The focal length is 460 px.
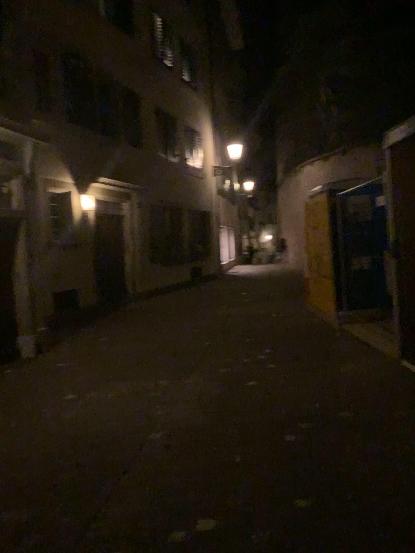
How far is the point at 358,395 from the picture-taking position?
422 cm

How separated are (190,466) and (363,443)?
4.07 feet

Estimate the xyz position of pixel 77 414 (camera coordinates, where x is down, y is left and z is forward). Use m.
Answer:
(1.30, 1.16, 4.16)

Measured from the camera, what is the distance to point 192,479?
9.80ft

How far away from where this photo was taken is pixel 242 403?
13.9 ft

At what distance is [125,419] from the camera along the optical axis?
4.05 metres

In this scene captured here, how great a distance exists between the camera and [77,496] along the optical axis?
9.43 feet

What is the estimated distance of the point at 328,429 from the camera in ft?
11.7

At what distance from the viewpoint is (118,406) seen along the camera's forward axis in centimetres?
435

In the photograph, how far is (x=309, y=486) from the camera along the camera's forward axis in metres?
2.81

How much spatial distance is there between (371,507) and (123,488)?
4.92ft

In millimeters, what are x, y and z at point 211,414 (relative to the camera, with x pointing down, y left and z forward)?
(1259, -46, 4031)

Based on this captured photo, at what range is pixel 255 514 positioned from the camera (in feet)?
8.43

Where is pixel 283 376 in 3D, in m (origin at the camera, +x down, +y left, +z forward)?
(1.14, -0.82, 4.98)
